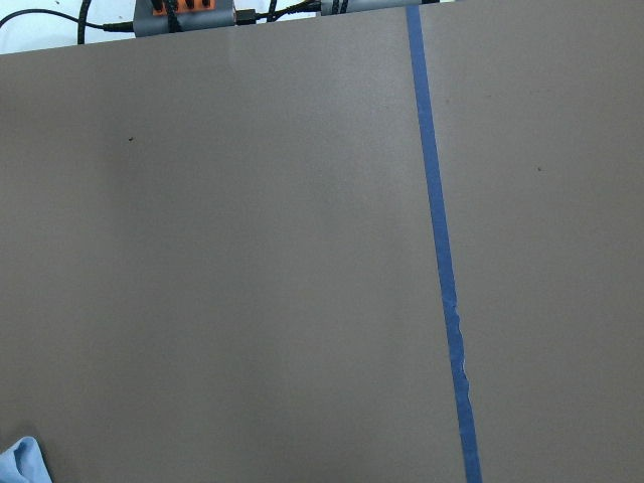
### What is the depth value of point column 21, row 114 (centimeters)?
It's roughly 34.7 cm from the lens.

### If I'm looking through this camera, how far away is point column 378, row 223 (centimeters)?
Depth: 33.0 cm.

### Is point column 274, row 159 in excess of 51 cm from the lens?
Nope.

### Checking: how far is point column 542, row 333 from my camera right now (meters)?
Approximately 0.316 m.

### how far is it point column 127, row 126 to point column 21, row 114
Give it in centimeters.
Estimated: 8.1 cm.

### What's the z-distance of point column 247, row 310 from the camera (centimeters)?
It's 32.3 cm away.

